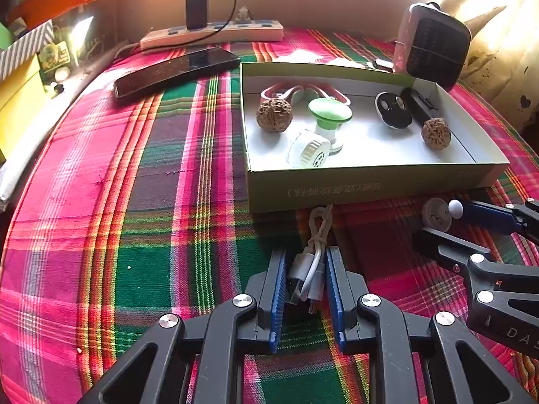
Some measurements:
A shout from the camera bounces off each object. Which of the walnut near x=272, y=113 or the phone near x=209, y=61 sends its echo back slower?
the phone
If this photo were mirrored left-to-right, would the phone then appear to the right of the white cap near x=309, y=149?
yes
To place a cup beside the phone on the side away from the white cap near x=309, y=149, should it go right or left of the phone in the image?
left
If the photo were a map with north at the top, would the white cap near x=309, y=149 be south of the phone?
yes
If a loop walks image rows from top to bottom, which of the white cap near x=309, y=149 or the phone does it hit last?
the white cap
